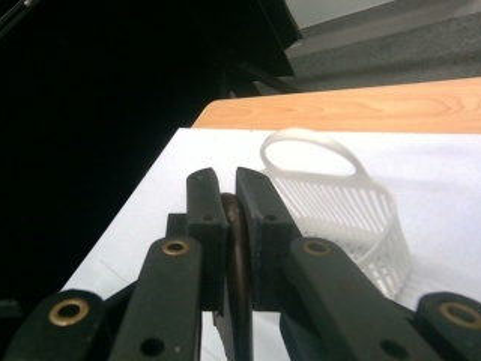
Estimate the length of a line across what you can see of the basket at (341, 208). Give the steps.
Actual size ≈ 14.8 cm
Opposite edges: (271, 136), (405, 276)
Apparent size = √((405 − 271)² + (276 − 136)²) = 194 px
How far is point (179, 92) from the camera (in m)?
1.47
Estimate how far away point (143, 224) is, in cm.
54.6
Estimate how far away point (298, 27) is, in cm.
193.7
